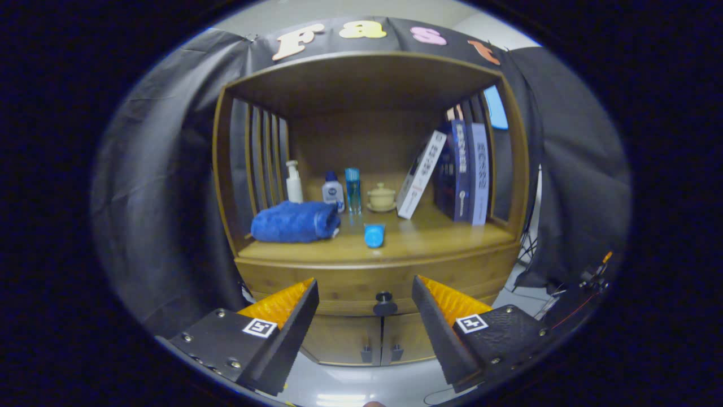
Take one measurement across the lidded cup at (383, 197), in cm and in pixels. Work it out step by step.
Real size ≈ 7.5 cm
Edges: (367, 197), (394, 198)
Size in pixels = sqrt((394 - 367)^2 + (198 - 197)^2) = 27 px
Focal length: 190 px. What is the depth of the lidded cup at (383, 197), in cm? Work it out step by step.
Depth = focal length * real size / size in pixels = 190 * 7.5 / 27 = 52.8 cm
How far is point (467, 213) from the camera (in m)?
0.38
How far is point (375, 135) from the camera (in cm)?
54.2
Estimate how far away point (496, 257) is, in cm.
26.2
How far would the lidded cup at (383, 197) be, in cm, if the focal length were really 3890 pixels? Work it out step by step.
Depth = focal length * real size / size in pixels = 3890 * 7.5 / 27 = 1080.6 cm
